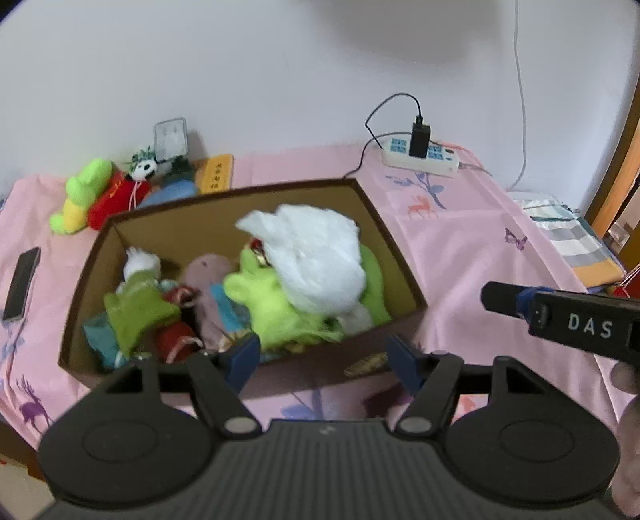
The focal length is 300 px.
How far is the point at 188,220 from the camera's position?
0.324 m

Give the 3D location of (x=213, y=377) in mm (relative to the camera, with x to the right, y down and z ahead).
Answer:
(-35, 33, 80)

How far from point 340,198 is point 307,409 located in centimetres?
24.3

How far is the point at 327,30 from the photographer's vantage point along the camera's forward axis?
436 mm

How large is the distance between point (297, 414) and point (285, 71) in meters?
0.571

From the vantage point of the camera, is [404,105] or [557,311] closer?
[557,311]

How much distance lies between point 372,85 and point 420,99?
0.121 meters

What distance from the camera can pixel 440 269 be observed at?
390 millimetres

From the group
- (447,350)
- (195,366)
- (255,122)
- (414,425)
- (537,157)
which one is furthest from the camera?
(537,157)

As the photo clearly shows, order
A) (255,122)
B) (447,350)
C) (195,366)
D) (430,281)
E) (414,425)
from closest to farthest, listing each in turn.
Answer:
(414,425) → (195,366) → (447,350) → (430,281) → (255,122)

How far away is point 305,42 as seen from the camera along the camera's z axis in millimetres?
448

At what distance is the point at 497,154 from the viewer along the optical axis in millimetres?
724

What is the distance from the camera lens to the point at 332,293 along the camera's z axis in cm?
21.7

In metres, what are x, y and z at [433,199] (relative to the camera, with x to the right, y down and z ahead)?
(0.190, -0.123, 0.512)

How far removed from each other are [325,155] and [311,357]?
50.1cm

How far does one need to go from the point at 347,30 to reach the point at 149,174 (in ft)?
1.541

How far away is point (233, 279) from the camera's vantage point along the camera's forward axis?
0.252 m

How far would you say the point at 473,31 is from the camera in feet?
1.482

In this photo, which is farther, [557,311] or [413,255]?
[413,255]

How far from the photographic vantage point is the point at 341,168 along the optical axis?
0.568 m

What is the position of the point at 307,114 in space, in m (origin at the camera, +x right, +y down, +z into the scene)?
(-0.045, -0.318, 0.566)

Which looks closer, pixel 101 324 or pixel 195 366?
pixel 195 366
